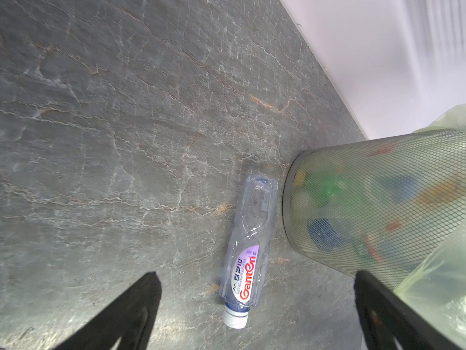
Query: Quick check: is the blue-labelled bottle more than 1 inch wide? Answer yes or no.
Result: yes
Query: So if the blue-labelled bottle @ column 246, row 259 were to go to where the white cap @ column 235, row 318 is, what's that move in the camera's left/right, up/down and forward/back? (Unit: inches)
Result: left 0.6 inches; down 2.7 inches; back 0.1 inches
